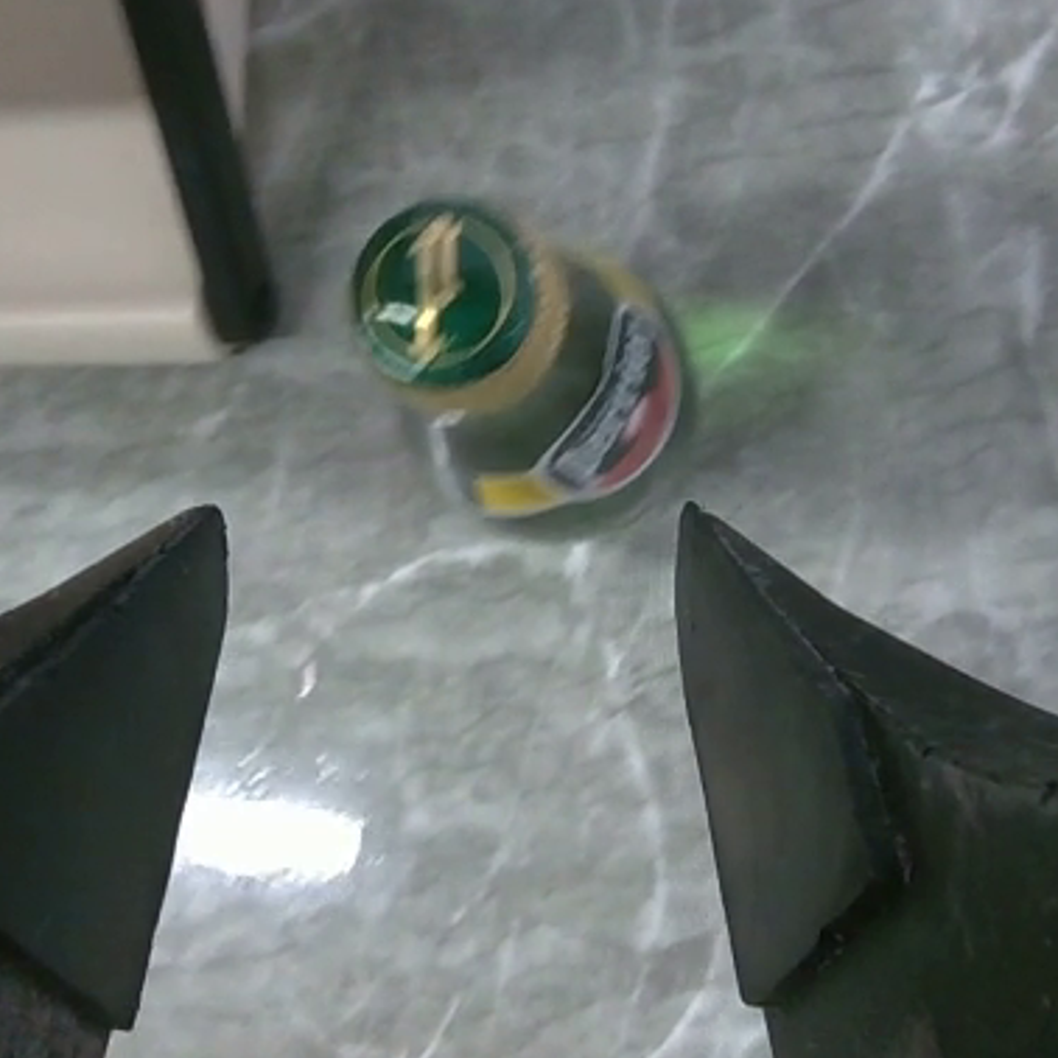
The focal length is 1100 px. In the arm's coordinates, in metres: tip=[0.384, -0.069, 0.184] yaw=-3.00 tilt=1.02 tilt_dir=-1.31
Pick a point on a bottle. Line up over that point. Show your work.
Bottle: pixel (533, 359)
Spot straight below the gripper: (577, 544)
Error right in the picture ≈ 0.013 m (measured in the arm's xy plane; from this camera angle, the point appears left of the landing spot)
Error up in the picture ≈ 0.023 m
Picture right, in the arm's axes = (cos(yaw), sin(yaw)) = (cos(-3.00), sin(-3.00)) = (-0.990, -0.141)
Picture up, in the arm's axes = (-sin(yaw), cos(yaw)) = (0.141, -0.990)
Move = error right * picture right + error up * picture up = 0.013 * (-0.990, -0.141) + 0.023 * (0.141, -0.990) = (-0.010, -0.025) m
Target = tip + move = (0.384, -0.069) + (-0.010, -0.025) = (0.374, -0.094) m
Length of the move = sqrt((-0.010)^2 + (-0.025)^2) = 0.027 m
Lined up before moving (within 0.02 m)? 0.027 >= 0.02, so no
